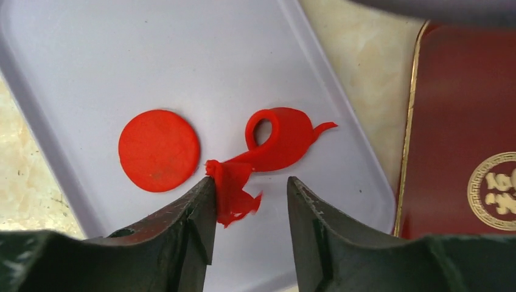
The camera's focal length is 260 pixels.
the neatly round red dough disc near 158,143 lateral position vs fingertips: Left by 72 mm
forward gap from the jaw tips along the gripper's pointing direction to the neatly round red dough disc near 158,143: 51 mm
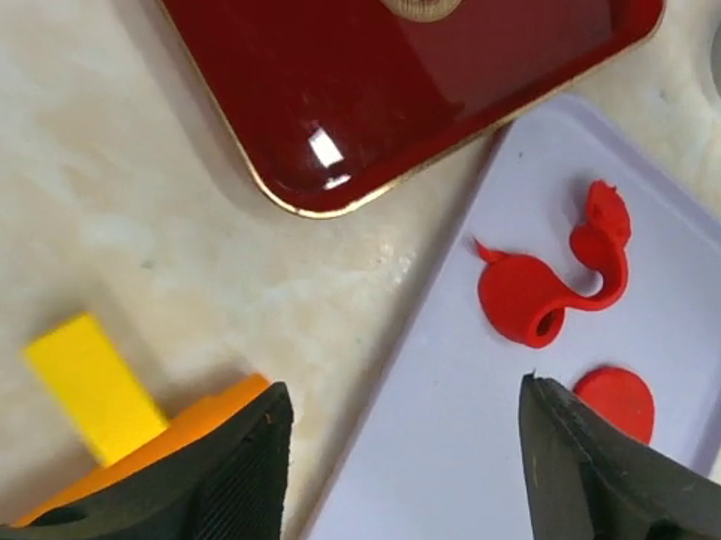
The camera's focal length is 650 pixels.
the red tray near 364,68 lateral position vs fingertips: Left by 23 mm
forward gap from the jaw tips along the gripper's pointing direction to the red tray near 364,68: 180 mm
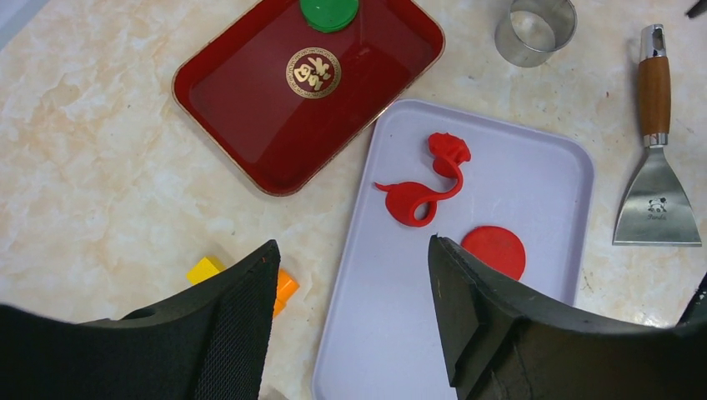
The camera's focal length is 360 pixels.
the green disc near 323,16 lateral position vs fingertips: Left by 38 mm
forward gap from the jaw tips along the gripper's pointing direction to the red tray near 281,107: 222 mm
